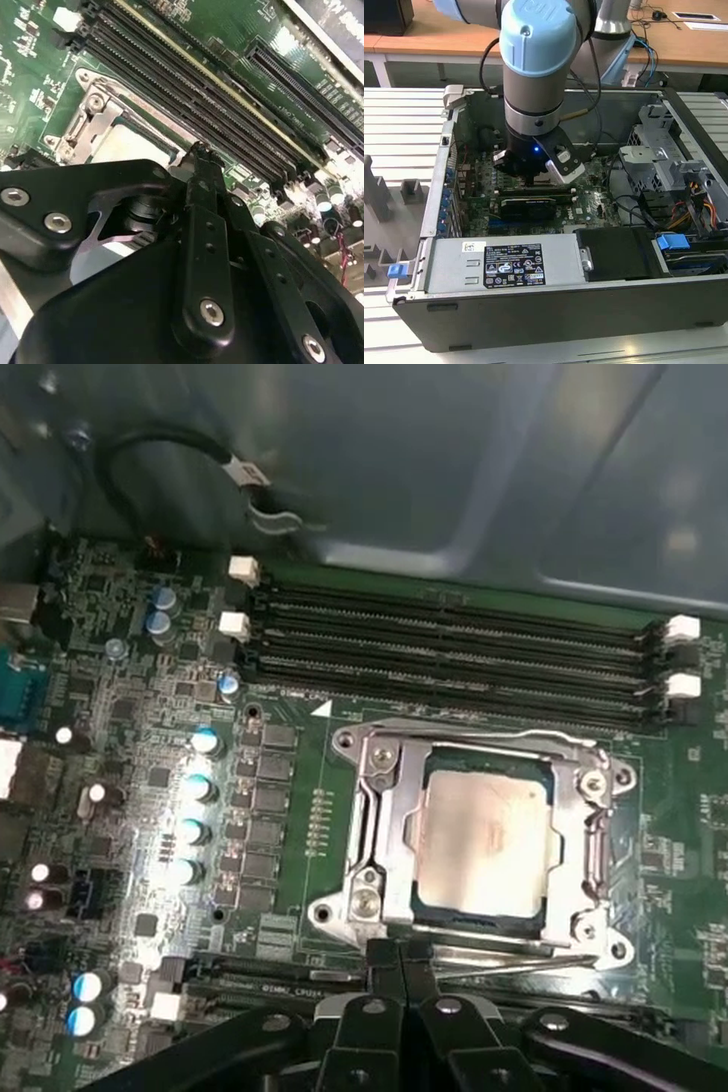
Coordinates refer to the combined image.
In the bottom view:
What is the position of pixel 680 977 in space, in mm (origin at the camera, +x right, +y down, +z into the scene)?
(100, 79, 188)

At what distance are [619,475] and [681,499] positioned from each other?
0.02 m

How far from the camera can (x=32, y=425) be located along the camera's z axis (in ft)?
0.49

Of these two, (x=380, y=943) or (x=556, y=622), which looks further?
(x=556, y=622)

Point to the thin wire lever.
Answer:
(529, 967)

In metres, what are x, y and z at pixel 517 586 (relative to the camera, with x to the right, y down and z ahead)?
(0.055, -0.051, 0.215)

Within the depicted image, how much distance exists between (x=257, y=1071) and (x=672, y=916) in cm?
15.2

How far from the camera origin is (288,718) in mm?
202

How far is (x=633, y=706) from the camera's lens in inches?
8.14

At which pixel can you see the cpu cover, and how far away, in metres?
[594, 853], 0.190 metres

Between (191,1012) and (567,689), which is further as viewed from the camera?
(567,689)

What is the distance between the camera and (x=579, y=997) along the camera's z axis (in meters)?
0.18

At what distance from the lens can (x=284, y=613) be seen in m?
0.21

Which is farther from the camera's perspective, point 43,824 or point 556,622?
point 556,622

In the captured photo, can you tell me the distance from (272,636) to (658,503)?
12.2 centimetres

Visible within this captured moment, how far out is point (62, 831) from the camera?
18.9 cm

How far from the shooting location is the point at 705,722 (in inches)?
8.24

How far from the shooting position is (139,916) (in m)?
0.18

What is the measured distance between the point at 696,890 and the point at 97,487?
0.23 m
